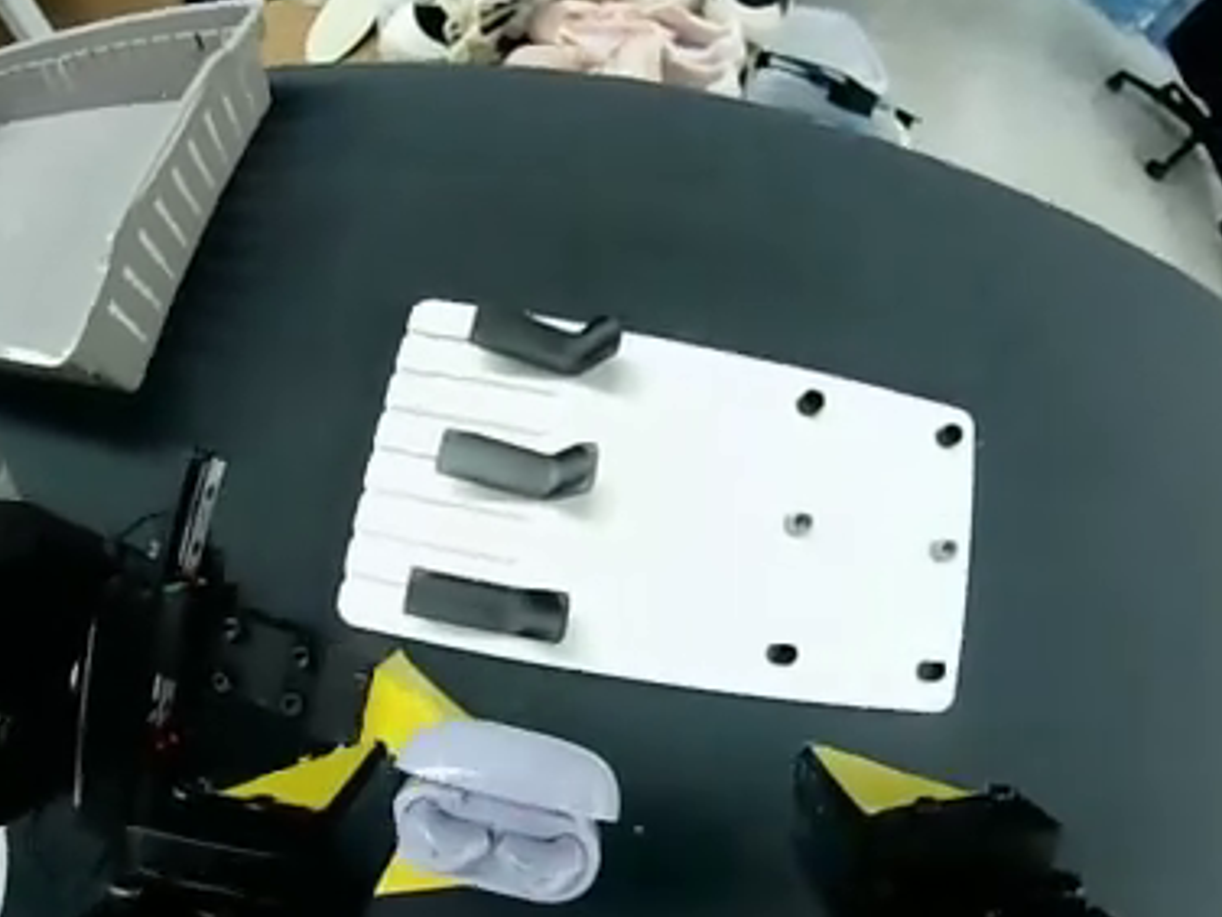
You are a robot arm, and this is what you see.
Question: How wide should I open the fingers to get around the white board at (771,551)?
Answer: 16 cm

